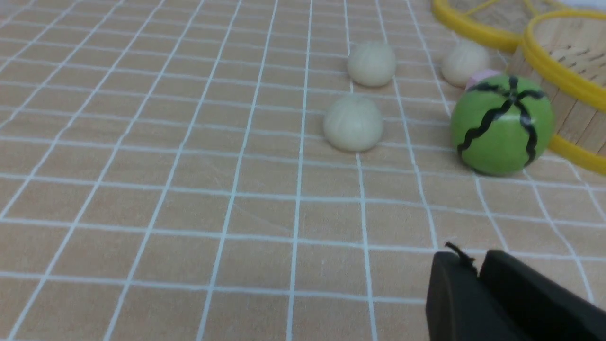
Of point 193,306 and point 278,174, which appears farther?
point 278,174

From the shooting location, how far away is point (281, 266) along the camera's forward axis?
269 millimetres

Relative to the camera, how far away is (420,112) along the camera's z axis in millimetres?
419

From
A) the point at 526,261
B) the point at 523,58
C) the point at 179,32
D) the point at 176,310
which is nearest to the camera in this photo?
the point at 176,310

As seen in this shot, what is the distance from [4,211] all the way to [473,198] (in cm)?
33.1

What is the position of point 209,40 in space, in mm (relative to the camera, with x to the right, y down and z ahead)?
(-111, -155, 494)

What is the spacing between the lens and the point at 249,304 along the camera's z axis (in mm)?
247

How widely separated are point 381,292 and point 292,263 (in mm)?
58

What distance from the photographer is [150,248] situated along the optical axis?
0.886 ft

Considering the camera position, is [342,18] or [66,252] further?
[342,18]

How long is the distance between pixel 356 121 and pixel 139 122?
18.4cm

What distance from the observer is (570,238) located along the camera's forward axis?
31.0 cm

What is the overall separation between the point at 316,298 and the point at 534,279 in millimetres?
169

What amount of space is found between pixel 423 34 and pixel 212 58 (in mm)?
281

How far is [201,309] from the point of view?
242 mm

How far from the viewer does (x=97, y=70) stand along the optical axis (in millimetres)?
423

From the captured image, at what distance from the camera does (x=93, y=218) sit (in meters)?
0.284

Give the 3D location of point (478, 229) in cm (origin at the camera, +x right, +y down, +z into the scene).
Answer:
(12.4, 3.9, 30.8)

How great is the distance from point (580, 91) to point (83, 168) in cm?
39.9

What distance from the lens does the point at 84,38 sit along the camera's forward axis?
0.473m

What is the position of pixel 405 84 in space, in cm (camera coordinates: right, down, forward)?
(10.8, -9.8, 46.1)

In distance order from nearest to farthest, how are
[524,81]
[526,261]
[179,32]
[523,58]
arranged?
[526,261] → [524,81] → [523,58] → [179,32]

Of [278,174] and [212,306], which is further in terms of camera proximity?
[278,174]
